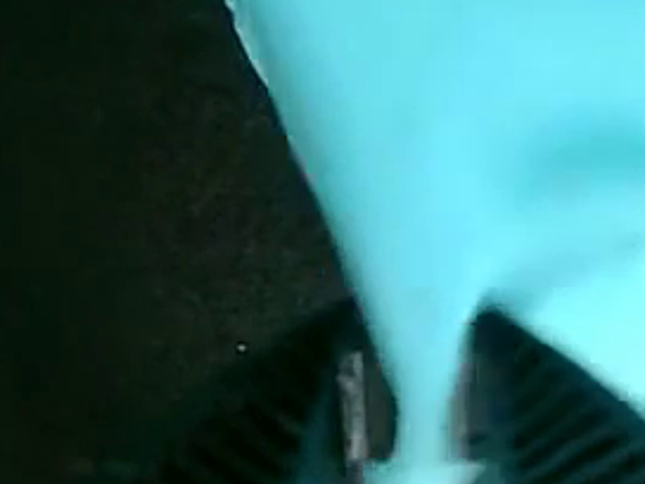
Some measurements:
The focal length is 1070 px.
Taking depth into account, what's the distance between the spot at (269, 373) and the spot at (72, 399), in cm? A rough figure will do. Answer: ~9 centimetres
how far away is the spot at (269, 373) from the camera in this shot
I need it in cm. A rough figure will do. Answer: About 12 centimetres.
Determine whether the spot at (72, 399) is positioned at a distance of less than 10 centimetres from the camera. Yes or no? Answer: no
